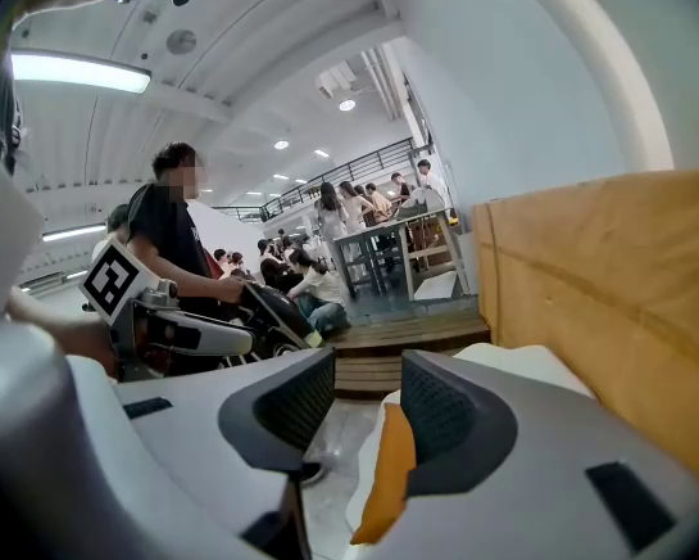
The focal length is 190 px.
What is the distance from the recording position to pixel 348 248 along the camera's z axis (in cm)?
261.1

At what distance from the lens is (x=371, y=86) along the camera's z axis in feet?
12.685

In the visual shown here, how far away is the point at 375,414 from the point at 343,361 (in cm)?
52.9

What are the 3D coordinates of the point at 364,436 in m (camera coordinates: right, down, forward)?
(0.069, 0.927, 1.001)

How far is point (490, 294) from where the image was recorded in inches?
41.42

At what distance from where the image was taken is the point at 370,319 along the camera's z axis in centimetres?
180.6

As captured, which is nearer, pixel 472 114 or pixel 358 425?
pixel 472 114

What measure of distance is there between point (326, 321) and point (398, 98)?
602.3 cm

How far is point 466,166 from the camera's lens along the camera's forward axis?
1.164m

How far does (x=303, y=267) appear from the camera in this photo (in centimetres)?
197.5

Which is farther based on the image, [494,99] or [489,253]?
[489,253]

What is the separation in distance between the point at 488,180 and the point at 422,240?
1611 millimetres

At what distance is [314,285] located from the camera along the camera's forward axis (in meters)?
1.863

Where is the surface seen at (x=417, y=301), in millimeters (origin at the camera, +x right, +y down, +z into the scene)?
(623, 203, 1722)

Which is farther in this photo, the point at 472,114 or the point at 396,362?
the point at 396,362

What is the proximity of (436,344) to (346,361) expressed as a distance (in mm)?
723

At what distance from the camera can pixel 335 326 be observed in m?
1.990

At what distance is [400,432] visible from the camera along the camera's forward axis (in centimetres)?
58.0

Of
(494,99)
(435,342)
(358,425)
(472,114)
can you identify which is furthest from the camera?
(435,342)

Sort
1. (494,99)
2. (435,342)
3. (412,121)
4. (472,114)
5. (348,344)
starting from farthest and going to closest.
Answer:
1. (412,121)
2. (348,344)
3. (435,342)
4. (472,114)
5. (494,99)

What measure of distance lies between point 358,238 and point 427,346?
141.5 centimetres

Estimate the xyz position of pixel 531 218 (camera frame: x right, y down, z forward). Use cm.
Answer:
(59.4, -18.8, 45.6)

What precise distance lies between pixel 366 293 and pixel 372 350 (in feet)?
3.289
